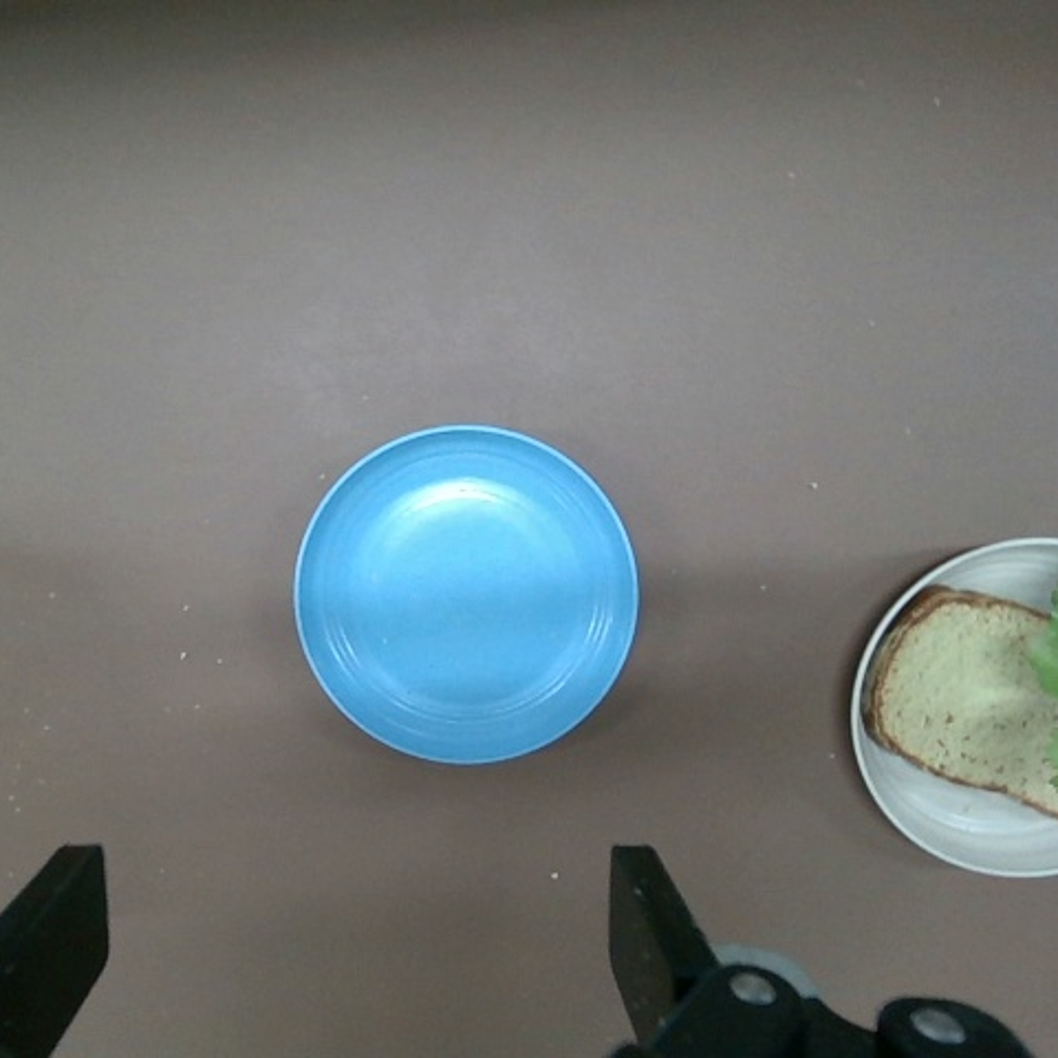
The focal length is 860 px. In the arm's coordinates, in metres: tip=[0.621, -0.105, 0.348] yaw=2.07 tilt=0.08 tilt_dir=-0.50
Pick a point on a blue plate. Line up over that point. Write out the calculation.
Blue plate: pixel (463, 574)
Where the gripper would land: (436, 566)
Gap right in the picture ≈ 0.016 m
Gap up in the picture ≈ -0.006 m
Picture right, in the arm's axes = (cos(yaw), sin(yaw)) = (cos(2.07), sin(2.07)) = (-0.479, 0.878)
Picture up, in the arm's axes = (-sin(yaw), cos(yaw)) = (-0.878, -0.479)
Move = gap right × picture right + gap up × picture up = 0.016 × (-0.479, 0.878) + (-0.006) × (-0.878, -0.479) = (-0.002, 0.017) m
Goal = tip + move = (0.621, -0.105) + (-0.002, 0.017) = (0.619, -0.088) m
Distance to move = √((-0.002)² + 0.017²) = 0.017 m
Lined up already (within 0.02 m)? 0.017 < 0.02, so yes
